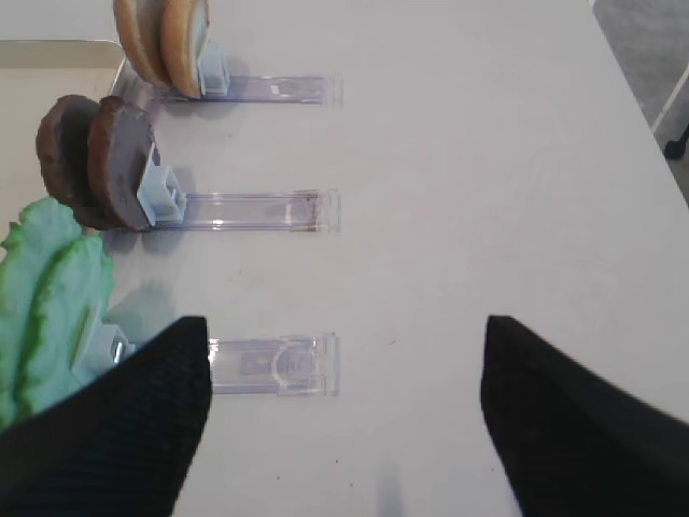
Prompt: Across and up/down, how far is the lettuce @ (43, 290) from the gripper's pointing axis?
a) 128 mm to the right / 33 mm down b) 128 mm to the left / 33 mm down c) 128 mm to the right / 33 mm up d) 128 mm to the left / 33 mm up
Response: b)

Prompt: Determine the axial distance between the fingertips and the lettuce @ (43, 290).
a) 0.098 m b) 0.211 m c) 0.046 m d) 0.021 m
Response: a)

